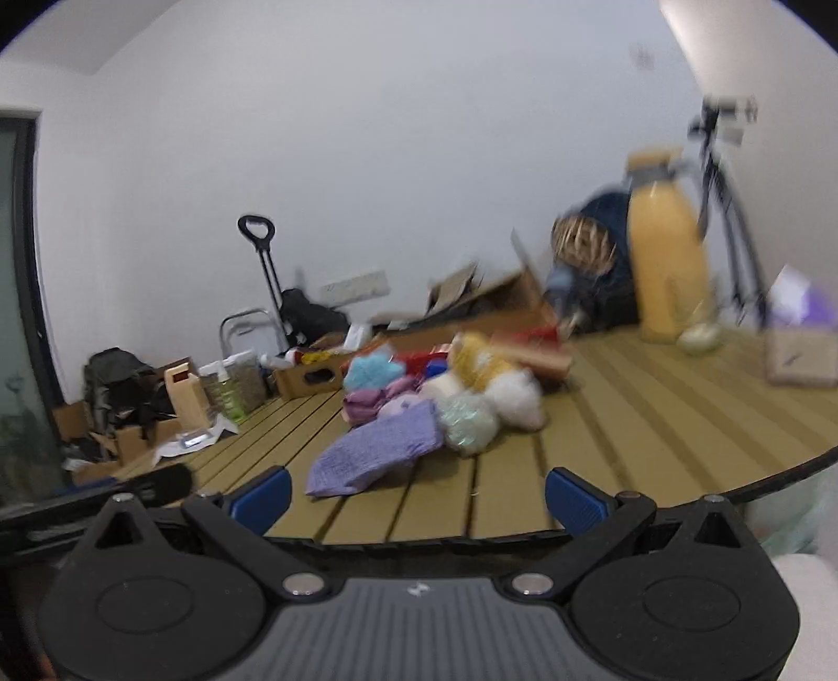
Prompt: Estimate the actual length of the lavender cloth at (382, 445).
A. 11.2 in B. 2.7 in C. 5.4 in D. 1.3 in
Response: C.

